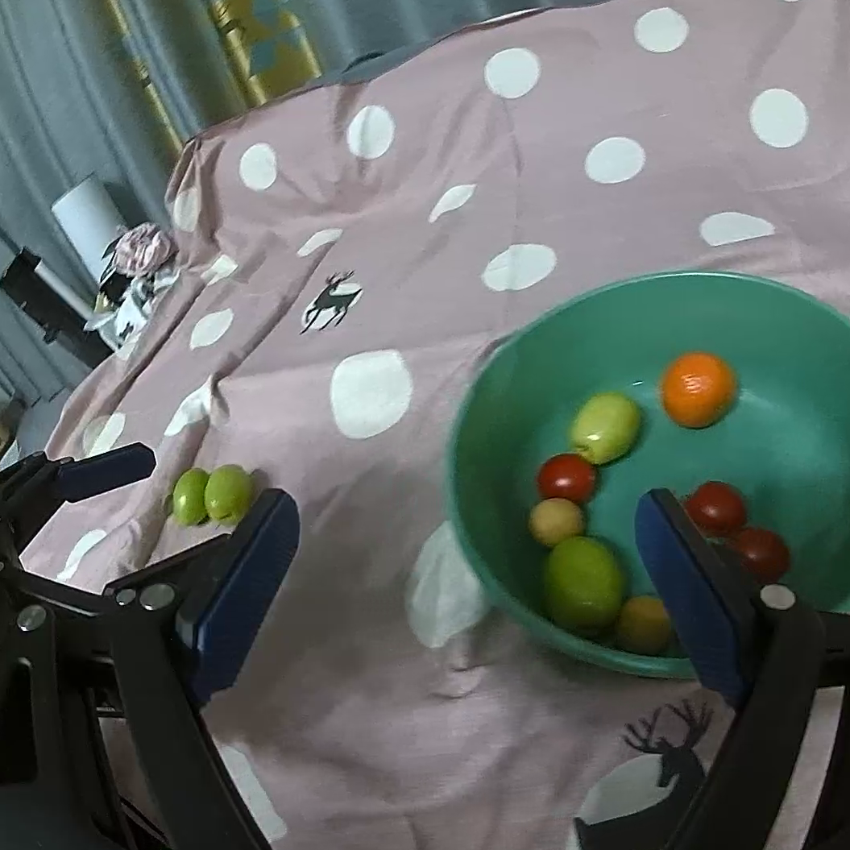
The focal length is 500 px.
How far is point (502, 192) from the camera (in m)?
0.544
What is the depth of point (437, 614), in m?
0.211
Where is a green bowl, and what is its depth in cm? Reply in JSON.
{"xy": [825, 446], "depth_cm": 21.0}
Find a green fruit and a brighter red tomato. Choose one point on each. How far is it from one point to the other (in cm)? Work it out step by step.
Green fruit: pixel (583, 581), depth ≈ 19.3 cm
Brighter red tomato: pixel (565, 475), depth ≈ 24.8 cm
Offset in the image plane ≈ 3.5 cm
Depth offset = 24.8 - 19.3 = 5.5 cm
Total distance = sqrt(offset in the image plane^2 + depth offset^2) = sqrt(3.5^2 + 5.5^2) = 6.5 cm
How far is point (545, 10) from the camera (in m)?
0.529
